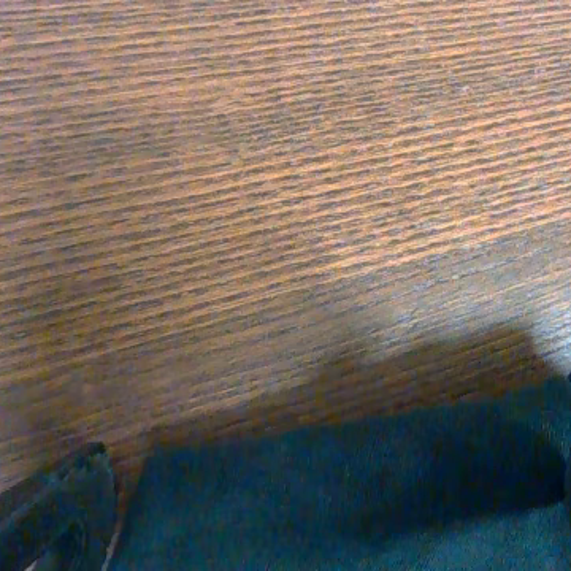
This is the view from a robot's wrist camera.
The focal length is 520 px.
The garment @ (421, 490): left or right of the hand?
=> right
